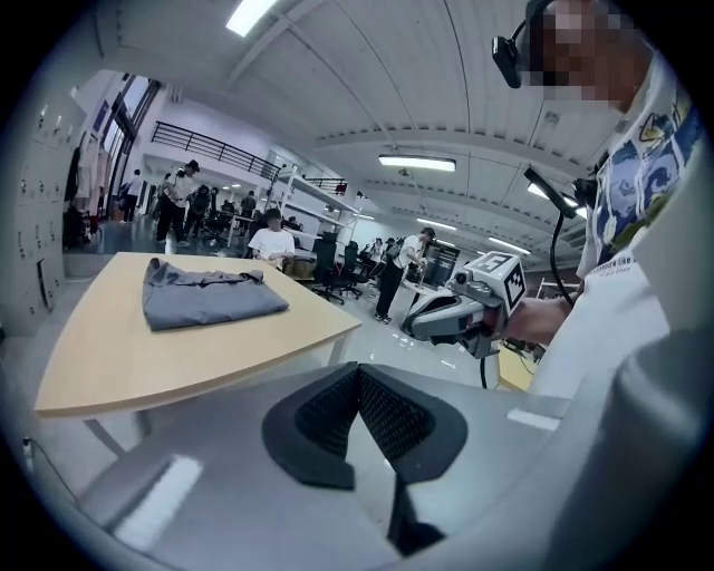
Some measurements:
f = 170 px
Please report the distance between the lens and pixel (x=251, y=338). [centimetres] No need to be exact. 40 cm
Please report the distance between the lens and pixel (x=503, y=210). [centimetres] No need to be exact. 265 cm
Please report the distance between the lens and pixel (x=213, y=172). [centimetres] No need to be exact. 508 cm
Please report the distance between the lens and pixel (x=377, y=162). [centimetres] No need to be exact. 306 cm
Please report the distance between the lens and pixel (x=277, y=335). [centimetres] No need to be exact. 46 cm
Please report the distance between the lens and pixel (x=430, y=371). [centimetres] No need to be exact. 180 cm
